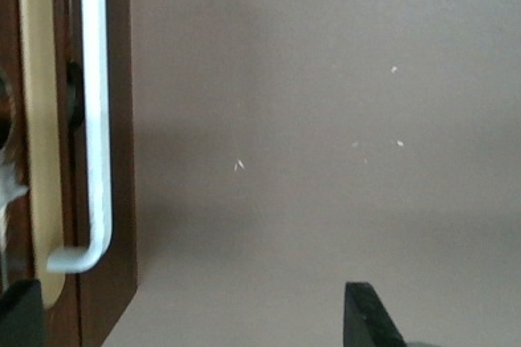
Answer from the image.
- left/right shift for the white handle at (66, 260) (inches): 2.7 to the left
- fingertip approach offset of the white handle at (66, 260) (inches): 3.4
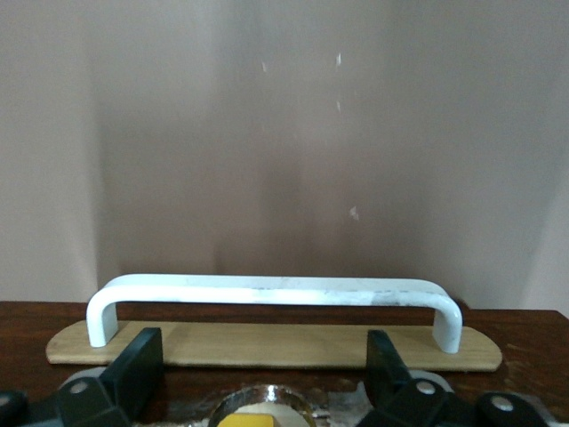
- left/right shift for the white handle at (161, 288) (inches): 2.1 to the left
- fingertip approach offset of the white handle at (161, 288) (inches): 0.3
